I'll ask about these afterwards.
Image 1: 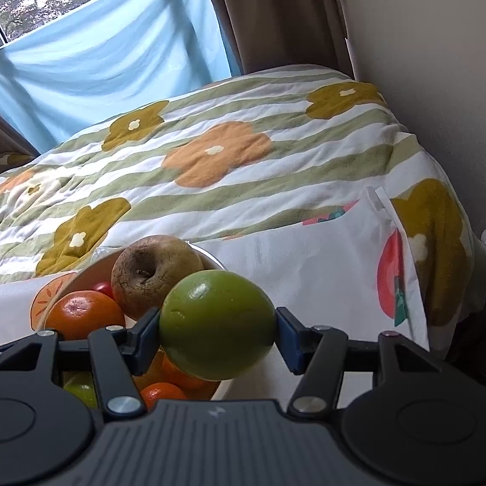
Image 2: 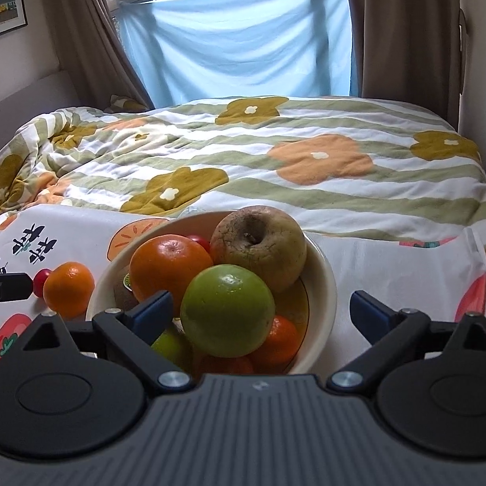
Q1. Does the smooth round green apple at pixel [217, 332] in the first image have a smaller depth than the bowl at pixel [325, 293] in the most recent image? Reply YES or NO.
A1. YES

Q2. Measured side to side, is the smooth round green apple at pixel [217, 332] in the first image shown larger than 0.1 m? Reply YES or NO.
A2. NO

